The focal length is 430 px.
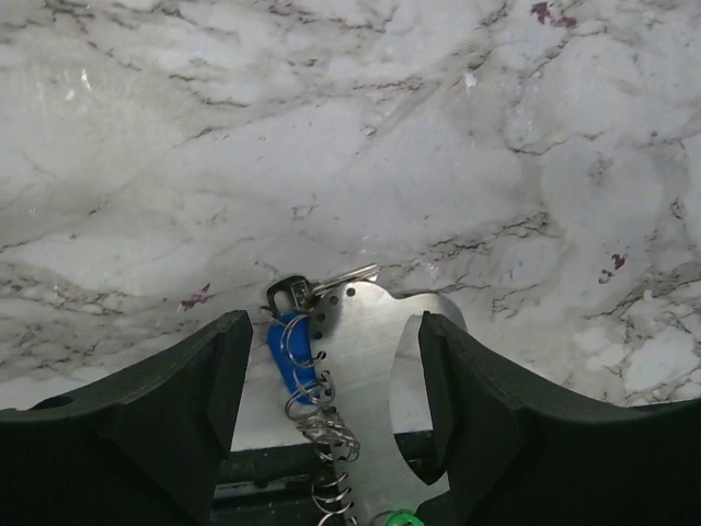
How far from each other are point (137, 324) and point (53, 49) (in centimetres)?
10.6

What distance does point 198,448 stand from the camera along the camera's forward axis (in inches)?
3.94

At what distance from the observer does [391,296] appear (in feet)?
0.674

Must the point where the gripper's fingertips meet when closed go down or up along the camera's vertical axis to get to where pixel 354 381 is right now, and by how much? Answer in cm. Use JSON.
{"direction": "down", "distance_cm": 3.7}

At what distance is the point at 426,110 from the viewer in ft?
0.622

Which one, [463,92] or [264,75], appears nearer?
[264,75]

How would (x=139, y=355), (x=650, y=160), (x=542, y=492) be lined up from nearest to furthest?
(x=542, y=492)
(x=139, y=355)
(x=650, y=160)

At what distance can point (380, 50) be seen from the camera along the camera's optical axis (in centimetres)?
17.9

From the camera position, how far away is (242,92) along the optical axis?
0.554 ft

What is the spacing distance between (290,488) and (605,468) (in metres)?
0.202

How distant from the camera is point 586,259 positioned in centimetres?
23.1

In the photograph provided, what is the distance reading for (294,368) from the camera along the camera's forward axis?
0.642ft

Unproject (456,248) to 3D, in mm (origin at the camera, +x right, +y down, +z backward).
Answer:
(50, -10, -209)

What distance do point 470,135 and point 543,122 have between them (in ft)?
0.131

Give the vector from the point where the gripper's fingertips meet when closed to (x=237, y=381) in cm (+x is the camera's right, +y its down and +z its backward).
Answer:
(-3.0, 1.6, 1.6)

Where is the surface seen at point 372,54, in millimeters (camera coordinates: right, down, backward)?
(8, -89, -178)

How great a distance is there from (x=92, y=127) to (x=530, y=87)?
0.617 ft

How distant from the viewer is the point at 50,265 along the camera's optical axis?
6.49 inches

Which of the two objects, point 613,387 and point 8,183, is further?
point 613,387

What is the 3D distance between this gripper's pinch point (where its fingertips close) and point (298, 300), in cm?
4.7

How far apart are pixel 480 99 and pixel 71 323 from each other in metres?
0.200

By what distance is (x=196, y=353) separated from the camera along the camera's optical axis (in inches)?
4.01

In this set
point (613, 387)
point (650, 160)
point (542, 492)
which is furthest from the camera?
point (613, 387)

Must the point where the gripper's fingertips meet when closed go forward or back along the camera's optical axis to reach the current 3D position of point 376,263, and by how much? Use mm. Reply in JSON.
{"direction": "forward", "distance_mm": 51}

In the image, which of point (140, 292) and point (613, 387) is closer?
point (140, 292)

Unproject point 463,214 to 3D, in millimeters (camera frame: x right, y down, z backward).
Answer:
(53, -26, -206)
